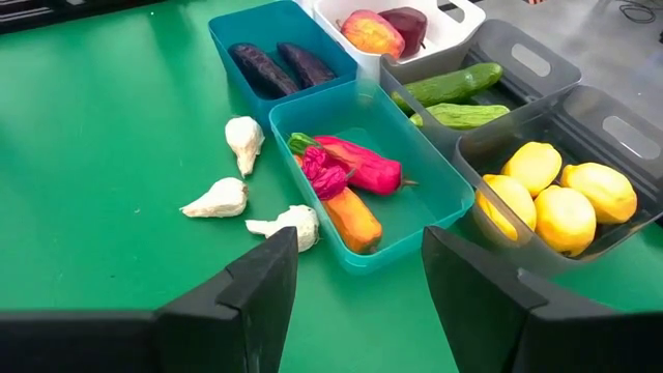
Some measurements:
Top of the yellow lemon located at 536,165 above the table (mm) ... 53
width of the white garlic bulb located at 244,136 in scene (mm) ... 36
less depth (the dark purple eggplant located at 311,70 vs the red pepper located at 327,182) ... red pepper
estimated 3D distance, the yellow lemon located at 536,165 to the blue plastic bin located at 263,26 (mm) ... 392
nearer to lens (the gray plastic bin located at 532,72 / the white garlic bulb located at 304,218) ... white garlic bulb
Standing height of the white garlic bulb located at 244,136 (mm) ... 39
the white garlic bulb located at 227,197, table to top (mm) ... 31
